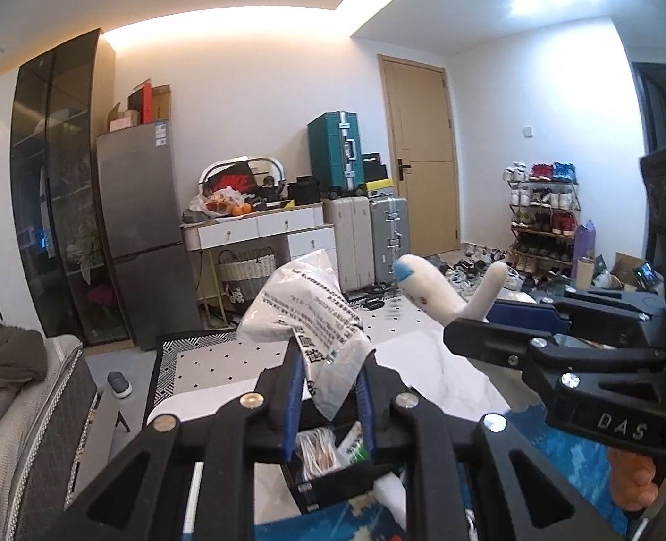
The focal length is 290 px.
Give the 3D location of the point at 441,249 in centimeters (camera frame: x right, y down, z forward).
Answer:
(116.0, -22.4, 296.7)

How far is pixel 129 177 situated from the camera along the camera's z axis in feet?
4.18

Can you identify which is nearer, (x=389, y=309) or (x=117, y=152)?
(x=117, y=152)

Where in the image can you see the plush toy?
[432, 287]

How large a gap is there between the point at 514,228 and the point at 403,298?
3.954 feet

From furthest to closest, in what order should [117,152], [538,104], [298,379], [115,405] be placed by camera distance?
[538,104] → [117,152] → [115,405] → [298,379]

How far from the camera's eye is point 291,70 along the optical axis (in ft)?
6.22

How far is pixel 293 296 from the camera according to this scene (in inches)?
4.55

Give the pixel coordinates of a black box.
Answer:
[333, 466]

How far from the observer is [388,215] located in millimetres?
2050

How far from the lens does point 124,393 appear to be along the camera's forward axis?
1089 millimetres

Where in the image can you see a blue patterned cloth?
[564, 447]

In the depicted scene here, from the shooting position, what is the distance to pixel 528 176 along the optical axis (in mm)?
1883

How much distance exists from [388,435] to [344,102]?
252.4cm

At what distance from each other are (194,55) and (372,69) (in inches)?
60.30

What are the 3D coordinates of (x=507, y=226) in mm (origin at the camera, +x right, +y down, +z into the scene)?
(1694, -422, 2438)

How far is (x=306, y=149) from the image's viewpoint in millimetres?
2123

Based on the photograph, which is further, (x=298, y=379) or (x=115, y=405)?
(x=115, y=405)

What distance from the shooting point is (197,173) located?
1836 mm

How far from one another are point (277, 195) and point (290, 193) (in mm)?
84
